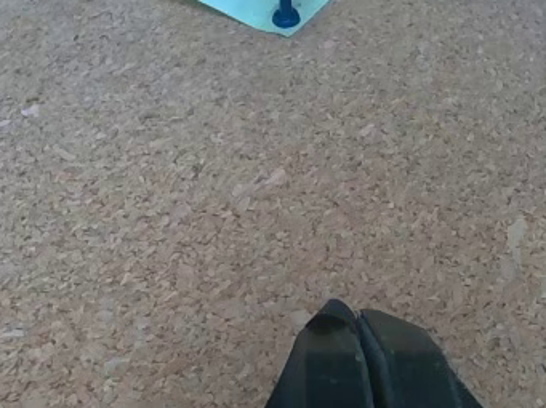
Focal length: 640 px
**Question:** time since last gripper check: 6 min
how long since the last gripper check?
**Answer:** It's been 6 min since the last gripper check.

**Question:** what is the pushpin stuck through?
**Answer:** It's stuck through the corner of the light teal paper, on the cork surface.

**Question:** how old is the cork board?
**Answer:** Can't tell its age from a photo.

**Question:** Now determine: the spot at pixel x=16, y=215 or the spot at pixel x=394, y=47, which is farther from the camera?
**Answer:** spot at pixel x=394, y=47

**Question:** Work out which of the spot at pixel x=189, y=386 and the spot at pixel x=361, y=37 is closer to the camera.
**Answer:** spot at pixel x=189, y=386

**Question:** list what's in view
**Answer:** A cork surface, a light teal piece of paper, a dark blue pushpin and the black gripper fingers.

